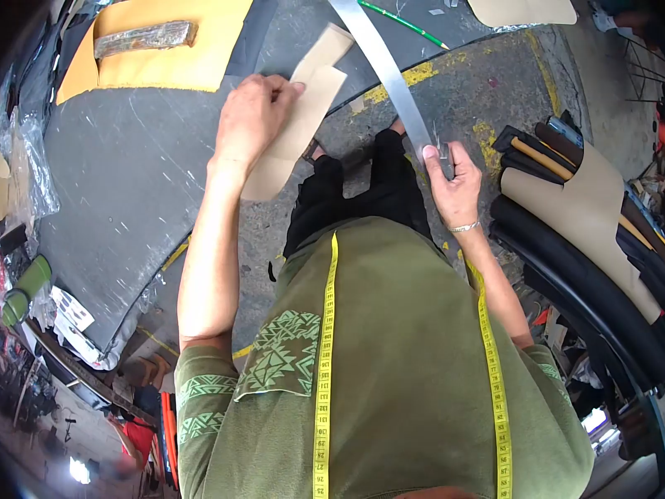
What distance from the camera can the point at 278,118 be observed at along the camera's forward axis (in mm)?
252

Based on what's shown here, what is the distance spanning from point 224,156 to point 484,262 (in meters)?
0.358

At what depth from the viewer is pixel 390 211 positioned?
0.553m

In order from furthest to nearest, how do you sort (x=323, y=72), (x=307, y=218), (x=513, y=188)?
1. (x=513, y=188)
2. (x=307, y=218)
3. (x=323, y=72)

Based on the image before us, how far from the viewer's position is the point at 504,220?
1326 mm

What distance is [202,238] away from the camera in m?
0.251

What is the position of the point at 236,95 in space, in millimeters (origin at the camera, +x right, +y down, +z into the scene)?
(-107, -167, 227)

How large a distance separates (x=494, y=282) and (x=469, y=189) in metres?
0.144

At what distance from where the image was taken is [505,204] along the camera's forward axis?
1.298 m

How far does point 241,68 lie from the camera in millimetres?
280

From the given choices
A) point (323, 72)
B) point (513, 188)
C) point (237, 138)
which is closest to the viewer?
point (237, 138)

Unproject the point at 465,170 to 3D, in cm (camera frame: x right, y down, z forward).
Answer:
(16.9, -10.3, 28.5)

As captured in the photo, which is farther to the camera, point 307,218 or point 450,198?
point 307,218

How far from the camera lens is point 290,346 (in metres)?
0.219

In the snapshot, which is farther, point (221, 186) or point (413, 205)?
point (413, 205)

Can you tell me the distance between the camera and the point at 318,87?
0.292 m

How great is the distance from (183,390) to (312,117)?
1.266 ft

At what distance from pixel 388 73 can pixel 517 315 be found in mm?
388

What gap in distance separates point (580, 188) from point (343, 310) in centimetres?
149.4

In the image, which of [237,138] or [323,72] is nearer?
[237,138]

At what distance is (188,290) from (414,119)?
340mm

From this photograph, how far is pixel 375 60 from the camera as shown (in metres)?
0.221

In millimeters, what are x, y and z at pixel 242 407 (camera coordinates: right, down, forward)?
(-85, 142, 191)
